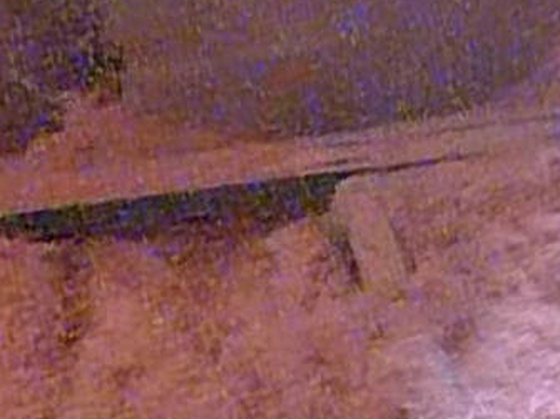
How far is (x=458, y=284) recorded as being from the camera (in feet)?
4.107

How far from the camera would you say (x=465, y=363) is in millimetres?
1137

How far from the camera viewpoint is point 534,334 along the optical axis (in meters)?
1.196

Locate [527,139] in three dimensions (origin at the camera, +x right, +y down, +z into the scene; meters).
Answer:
(0.318, -0.091, 1.440)

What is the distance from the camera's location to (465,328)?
3.891ft

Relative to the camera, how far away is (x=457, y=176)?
140.9 centimetres

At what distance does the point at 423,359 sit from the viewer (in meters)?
1.136

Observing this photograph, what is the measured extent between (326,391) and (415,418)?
0.357 feet

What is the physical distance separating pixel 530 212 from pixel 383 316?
258 millimetres

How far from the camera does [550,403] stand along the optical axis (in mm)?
1097

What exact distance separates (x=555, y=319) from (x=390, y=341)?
0.626 ft

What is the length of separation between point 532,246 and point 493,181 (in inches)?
4.97

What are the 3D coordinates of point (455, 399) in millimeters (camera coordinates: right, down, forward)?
(171, 186, 1090)

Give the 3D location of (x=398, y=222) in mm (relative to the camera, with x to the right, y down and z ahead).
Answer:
(142, 16, 1352)

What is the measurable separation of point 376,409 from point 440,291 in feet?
0.636

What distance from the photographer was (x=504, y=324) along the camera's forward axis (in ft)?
3.958

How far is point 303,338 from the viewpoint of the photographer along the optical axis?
1.230 metres

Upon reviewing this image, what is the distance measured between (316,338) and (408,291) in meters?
0.119
